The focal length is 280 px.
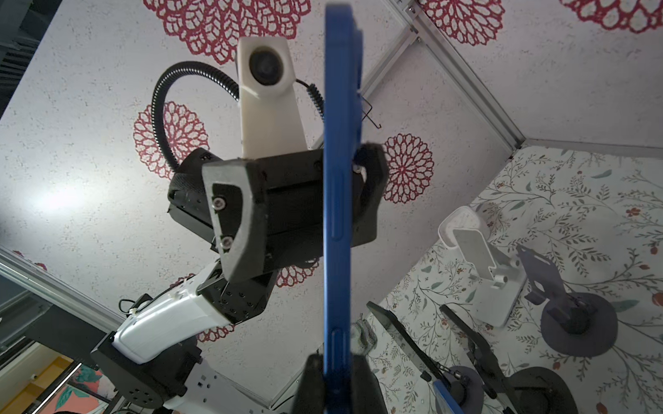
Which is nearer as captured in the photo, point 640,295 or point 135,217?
point 640,295

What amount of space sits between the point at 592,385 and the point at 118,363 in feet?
1.86

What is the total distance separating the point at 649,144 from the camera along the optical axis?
0.44 metres

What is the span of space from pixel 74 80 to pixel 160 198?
0.944 feet

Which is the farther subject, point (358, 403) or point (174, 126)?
point (174, 126)

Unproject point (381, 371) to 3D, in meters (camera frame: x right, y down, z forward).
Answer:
(0.107, 0.329, 0.583)

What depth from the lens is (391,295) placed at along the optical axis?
0.72 metres

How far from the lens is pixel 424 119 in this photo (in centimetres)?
69.6

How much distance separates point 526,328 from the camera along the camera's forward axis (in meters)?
0.40

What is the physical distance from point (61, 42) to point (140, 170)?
0.28m

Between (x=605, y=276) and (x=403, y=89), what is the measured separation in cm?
50.6

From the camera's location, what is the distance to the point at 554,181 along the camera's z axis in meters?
0.53

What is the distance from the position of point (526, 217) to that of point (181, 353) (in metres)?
0.63

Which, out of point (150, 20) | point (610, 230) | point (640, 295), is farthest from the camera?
point (150, 20)

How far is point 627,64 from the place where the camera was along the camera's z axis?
37.4 cm

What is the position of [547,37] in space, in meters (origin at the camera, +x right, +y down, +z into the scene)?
(0.338, -0.247, 0.434)

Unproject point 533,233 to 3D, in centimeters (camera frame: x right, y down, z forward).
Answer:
(36.3, 4.6, 49.1)

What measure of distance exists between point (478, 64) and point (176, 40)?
663 millimetres

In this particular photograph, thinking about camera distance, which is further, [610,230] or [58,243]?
[58,243]

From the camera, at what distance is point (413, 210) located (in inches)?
29.69

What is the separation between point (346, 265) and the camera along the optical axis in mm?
73

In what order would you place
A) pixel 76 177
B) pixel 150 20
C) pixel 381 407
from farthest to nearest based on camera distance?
pixel 76 177 → pixel 150 20 → pixel 381 407

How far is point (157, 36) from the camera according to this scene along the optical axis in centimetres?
62.0
